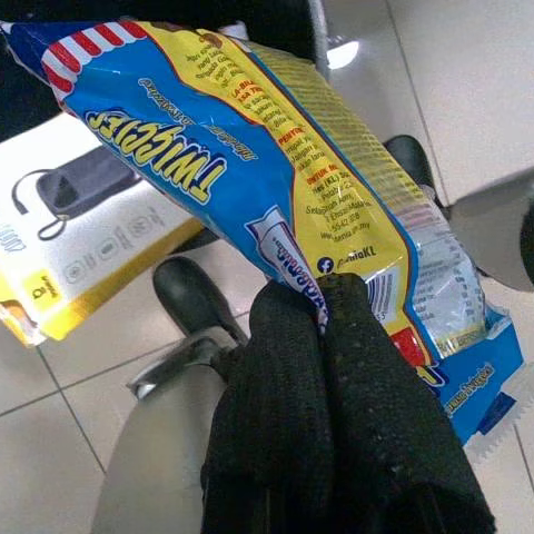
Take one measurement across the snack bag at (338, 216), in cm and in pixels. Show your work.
Physical span ~ 14.4 cm
Opposite edges: (111, 22), (517, 369)
Apparent span = sqrt((517 - 111)**2 + (369 - 22)**2) = 534 px
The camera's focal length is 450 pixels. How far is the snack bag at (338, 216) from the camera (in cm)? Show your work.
Depth = focal length * physical span / apparent span = 450 * 14.4 / 534 = 12.1 cm
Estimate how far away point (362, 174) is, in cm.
12.4
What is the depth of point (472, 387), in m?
0.117
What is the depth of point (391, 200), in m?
0.125
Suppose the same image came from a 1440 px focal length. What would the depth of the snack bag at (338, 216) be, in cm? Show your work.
Depth = focal length * physical span / apparent span = 1440 * 14.4 / 534 = 38.8 cm
